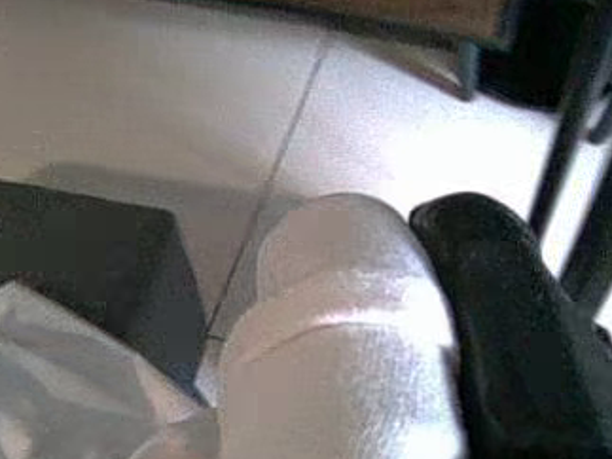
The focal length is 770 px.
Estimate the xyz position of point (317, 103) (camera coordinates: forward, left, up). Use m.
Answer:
(1.005, -0.016, 0.164)

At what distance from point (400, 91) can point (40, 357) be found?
2.252 feet

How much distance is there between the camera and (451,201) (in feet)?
0.289

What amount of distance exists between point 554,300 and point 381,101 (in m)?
0.950

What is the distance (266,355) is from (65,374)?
1.324 ft

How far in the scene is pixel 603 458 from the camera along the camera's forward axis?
75 mm

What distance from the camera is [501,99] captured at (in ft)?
3.274

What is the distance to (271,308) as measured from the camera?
0.071m

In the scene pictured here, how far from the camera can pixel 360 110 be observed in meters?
0.998

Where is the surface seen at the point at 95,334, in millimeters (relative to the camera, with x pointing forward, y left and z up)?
(473, 131, -66)

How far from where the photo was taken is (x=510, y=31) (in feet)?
2.823

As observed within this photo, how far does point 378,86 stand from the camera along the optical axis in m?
1.020

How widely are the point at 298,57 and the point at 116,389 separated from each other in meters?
0.690

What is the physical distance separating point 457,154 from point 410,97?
108 millimetres

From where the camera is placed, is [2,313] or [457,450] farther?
[2,313]

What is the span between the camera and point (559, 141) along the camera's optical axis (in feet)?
2.117

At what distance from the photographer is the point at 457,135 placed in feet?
3.191

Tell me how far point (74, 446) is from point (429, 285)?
0.379m

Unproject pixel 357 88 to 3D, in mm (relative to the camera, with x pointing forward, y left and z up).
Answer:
(1018, -69, 186)
